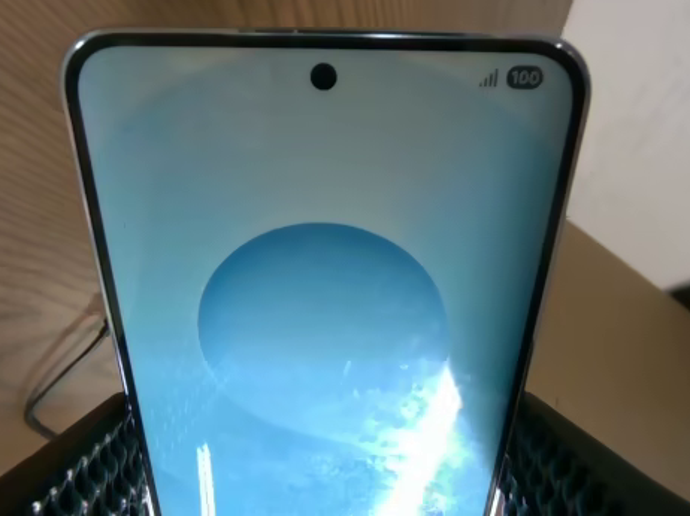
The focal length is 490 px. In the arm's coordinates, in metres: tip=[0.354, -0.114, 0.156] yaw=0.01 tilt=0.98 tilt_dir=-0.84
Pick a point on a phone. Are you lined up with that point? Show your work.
Phone: pixel (324, 170)
Where the gripper would land if lowered straight down: (326, 419)
Gap right in the picture: about 0.021 m
Gap up in the picture: about 0.040 m
Picture right, in the arm's axes = (cos(yaw), sin(yaw)) = (cos(0.01), sin(0.01)) = (1.000, 0.010)
Picture up, in the arm's axes = (-sin(yaw), cos(yaw)) = (-0.010, 1.000)
Move = gap right * picture right + gap up * picture up = 0.021 * (1.000, 0.010) + 0.040 * (-0.010, 1.000) = (0.021, 0.040) m
Target = tip + move = (0.354, -0.114) + (0.021, 0.040) = (0.375, -0.074) m
Distance to move = sqrt(0.021^2 + 0.040^2) = 0.045 m
Lined up (within 0.02 m)? 0.045 >= 0.02, so no
